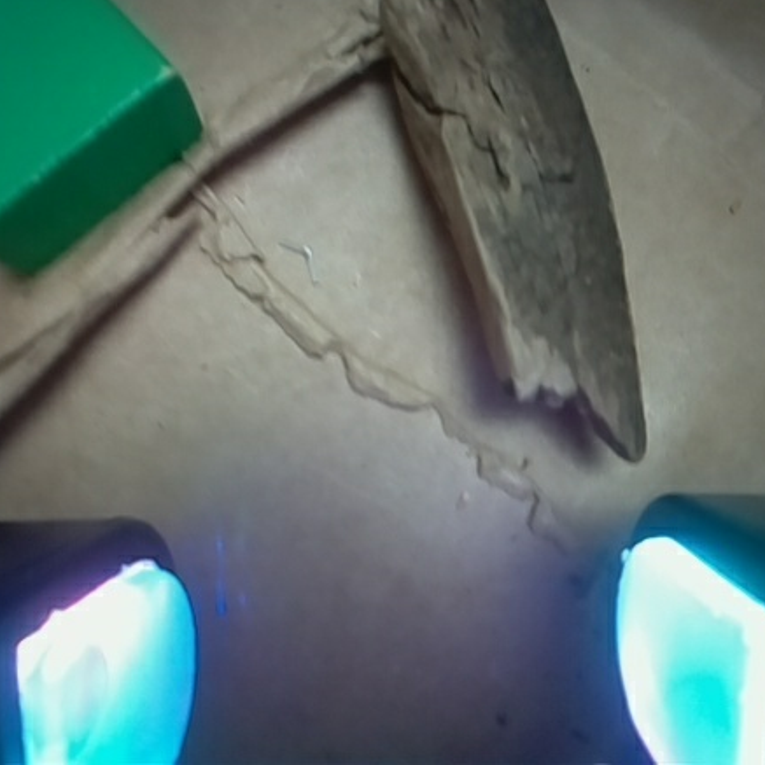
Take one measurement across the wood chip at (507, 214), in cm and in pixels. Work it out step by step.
True size: about 2.1 cm
Opposite edges: (453, 233), (605, 182)
Apparent size = sqrt((605 - 453)^2 + (233 - 182)^2) = 160 px
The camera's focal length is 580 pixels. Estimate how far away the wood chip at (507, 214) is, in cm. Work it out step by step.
Distance = focal length * true size / apparent size = 580 * 2.1 / 160 = 7.6 cm
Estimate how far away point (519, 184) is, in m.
0.071
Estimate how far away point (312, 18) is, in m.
0.082
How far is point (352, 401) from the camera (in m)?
0.080
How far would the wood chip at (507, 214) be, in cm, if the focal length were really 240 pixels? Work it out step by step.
Distance = focal length * true size / apparent size = 240 * 2.1 / 160 = 3.1 cm
